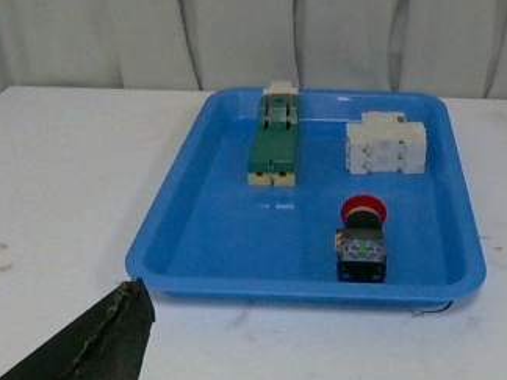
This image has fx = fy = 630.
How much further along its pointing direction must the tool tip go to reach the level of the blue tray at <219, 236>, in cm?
34.6 centimetres or so.
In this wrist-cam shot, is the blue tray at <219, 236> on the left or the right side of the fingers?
Looks like left.
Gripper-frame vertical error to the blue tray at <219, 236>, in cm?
Move the gripper 25.3 centimetres down.
